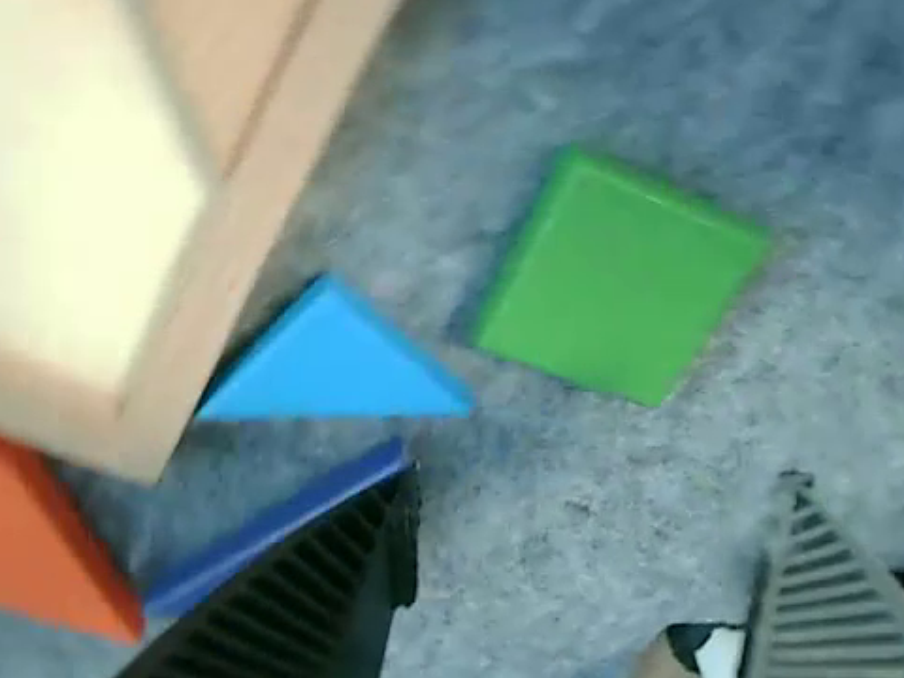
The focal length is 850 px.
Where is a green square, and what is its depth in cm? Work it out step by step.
Pixel: (624, 272)
Endpoints: (518, 241), (713, 331)
Size in the image = sqrt((713 - 518)^2 + (331 - 241)^2) = 215 px
Real size ≈ 3.5 cm
Depth = focal length * real size / size in the image = 850 * 3.5 / 215 = 13.8 cm
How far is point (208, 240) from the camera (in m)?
0.128
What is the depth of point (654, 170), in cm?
13.2
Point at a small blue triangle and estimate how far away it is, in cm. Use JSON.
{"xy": [330, 360], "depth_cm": 14.0}
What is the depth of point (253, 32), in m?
0.113
